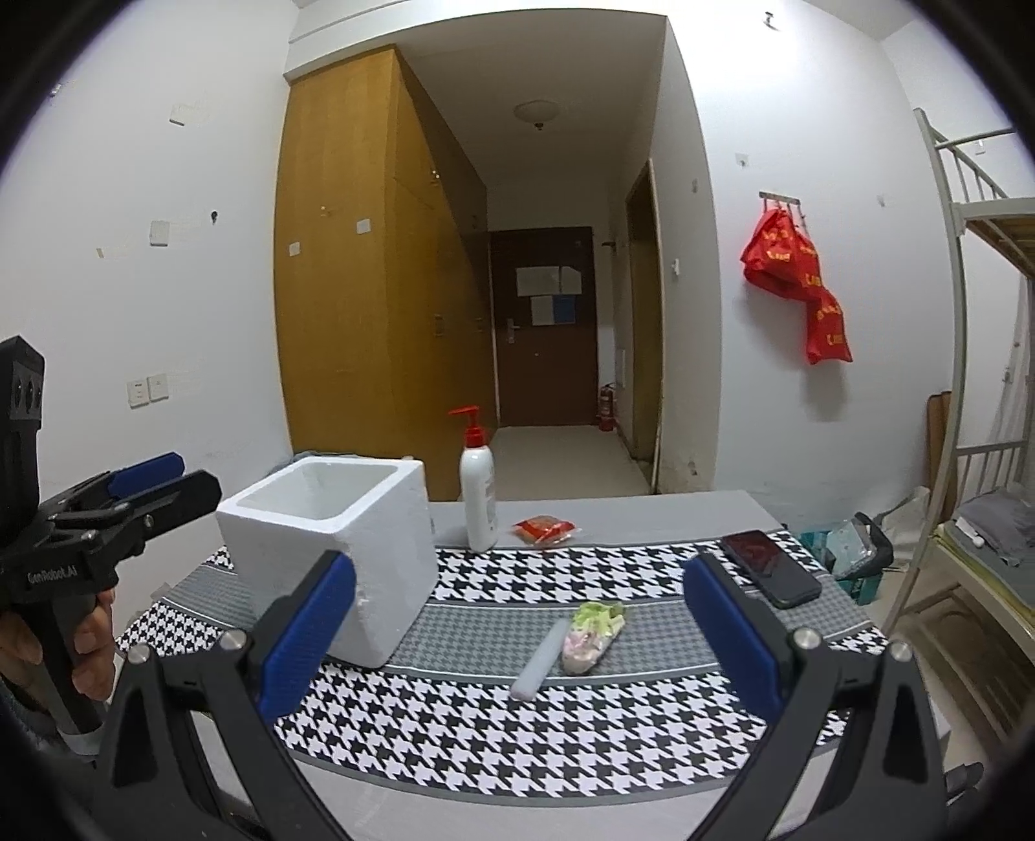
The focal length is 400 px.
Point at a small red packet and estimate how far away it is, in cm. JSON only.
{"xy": [544, 530], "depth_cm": 54.4}
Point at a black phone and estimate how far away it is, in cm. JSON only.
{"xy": [784, 582], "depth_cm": 37.6}
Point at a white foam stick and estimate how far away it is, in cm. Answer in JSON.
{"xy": [533, 673], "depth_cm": 31.0}
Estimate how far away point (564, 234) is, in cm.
356.8
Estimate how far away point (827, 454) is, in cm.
131.9
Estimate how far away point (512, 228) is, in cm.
360.3
